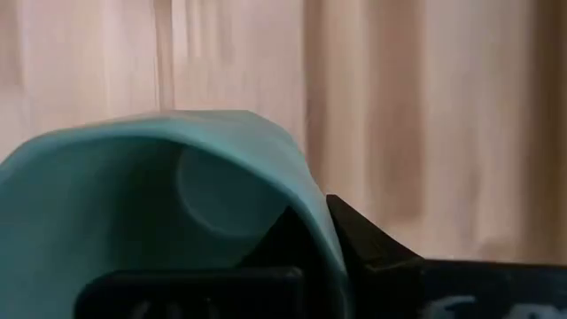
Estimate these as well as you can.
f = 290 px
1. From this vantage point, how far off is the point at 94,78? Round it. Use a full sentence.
The z-distance from the camera to the point at 94,78 is 0.18 meters.
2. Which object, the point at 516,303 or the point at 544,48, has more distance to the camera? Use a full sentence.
Between the point at 516,303 and the point at 544,48, the one lying at greater depth is the point at 544,48.
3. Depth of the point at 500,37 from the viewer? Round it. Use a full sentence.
The camera sees the point at 500,37 at a depth of 0.21 meters.
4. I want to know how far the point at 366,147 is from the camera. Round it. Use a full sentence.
The distance from the camera to the point at 366,147 is 0.20 meters.
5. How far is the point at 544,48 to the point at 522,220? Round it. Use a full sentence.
distance from the point at 544,48 to the point at 522,220 is roughly 0.13 meters
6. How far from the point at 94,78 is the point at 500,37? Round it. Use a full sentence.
The 3D distance between the point at 500,37 and the point at 94,78 comes to 0.28 meters.
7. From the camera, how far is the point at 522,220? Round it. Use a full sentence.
The point at 522,220 lies at roughly 0.22 meters from the camera.
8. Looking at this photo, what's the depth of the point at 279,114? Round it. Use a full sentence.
In this image, the depth of the point at 279,114 is roughly 0.20 meters.
